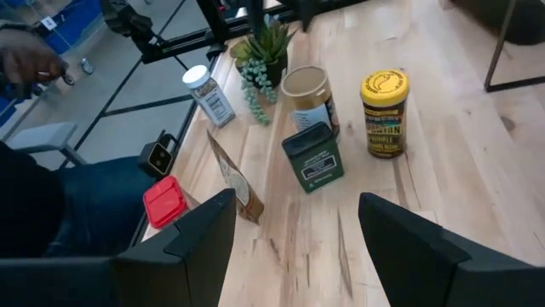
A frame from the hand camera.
Prompt: Along the approach axis only, how far from the fingertips to the yellow-lidded jar at <385, 86> (inches)? Roughly is fine.
Response: 8

Prompt: Distance the end effector must still advance to come level with the orange seasoning packet at <250, 205> (inches)? Roughly is fine.
Response: 8

Prompt: How far in front of the end effector tip, along its axis, is the green tin at <311, 148> (inches)? Roughly is fine.
Response: 8

Prompt: Test item: indicate whether the orange seasoning packet at <250, 205> is located left or right of the gripper.
Response: left

Prompt: What is the vertical displacement of the orange seasoning packet at <250, 205> from the gripper axis in the gripper's frame (inches)? Roughly is fine. Positive means up.
Response: -5

Prompt: In the image from the wrist camera, what shift lines the gripper up on the yellow-lidded jar at <385, 86> (inches)? Roughly is fine. Positive means right and up.
Response: 4, 1

